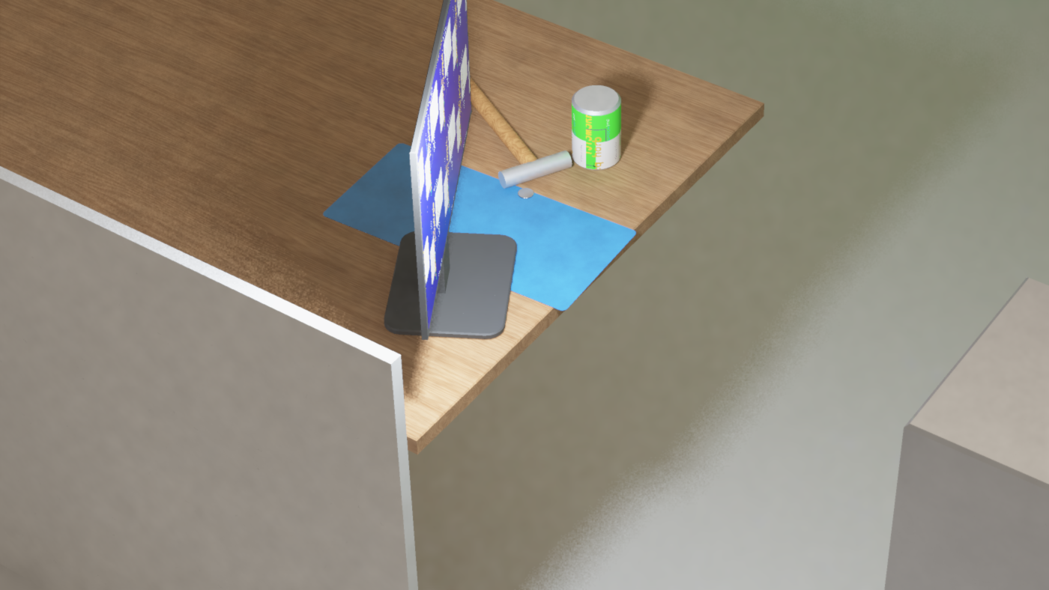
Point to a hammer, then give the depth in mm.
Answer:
(516, 146), 3566 mm

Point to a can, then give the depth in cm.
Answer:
(596,127), 350.0 cm

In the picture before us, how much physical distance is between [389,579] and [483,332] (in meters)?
0.367

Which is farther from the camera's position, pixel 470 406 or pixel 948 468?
pixel 470 406

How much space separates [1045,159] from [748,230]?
64.6cm

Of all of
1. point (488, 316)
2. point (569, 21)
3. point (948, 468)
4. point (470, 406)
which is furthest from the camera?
point (569, 21)

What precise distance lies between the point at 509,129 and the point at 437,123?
0.530 meters

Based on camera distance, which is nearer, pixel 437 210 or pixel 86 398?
pixel 437 210

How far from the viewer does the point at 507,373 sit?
4.302 m

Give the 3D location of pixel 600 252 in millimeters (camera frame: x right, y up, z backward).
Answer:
(110, 61, -3411)

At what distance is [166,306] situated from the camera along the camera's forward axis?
320.9cm

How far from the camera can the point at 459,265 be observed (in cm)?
338.1

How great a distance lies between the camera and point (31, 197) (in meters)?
3.257

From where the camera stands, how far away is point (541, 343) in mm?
4362

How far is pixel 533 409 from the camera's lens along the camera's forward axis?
4.228m

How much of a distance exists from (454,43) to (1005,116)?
1.966 metres

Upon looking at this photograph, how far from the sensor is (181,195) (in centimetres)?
353.3

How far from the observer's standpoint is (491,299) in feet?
10.906

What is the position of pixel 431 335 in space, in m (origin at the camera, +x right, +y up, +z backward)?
(-0.128, -0.056, -3.278)
